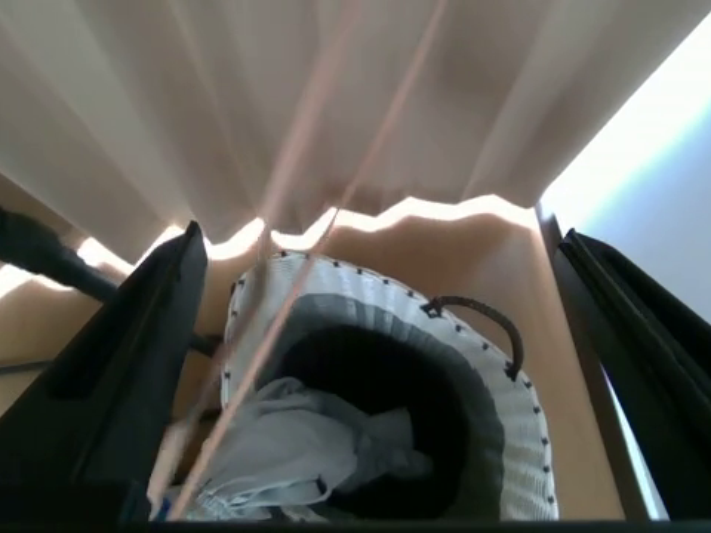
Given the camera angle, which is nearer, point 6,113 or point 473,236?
point 6,113

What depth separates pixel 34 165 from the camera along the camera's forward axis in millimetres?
704

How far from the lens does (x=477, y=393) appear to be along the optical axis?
71.5 centimetres

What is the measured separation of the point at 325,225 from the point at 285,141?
0.31 meters

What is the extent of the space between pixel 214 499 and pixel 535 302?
85.5cm

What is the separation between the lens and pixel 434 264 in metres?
1.12

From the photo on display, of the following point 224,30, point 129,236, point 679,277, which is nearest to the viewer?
point 224,30

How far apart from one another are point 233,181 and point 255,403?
0.47 meters

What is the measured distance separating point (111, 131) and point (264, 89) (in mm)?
229

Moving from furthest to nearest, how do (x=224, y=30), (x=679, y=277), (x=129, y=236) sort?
1. (x=129, y=236)
2. (x=679, y=277)
3. (x=224, y=30)

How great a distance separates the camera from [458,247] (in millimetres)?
1138

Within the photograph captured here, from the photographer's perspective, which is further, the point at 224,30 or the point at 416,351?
the point at 416,351

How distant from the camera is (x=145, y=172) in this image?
2.684ft

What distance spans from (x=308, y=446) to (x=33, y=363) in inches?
29.10

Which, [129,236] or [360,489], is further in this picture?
[129,236]

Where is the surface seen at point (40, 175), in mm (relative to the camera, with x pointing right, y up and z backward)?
(-491, 142, -734)

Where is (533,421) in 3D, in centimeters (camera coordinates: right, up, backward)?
(22.4, -19.5, -60.2)

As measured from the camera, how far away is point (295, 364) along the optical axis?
839 millimetres

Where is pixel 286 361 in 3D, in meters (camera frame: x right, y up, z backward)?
(-0.120, -0.166, -0.826)

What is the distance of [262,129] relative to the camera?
802mm

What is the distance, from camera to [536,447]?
0.59m

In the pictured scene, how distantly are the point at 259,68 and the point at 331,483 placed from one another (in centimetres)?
55.8

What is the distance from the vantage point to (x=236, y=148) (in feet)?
2.73
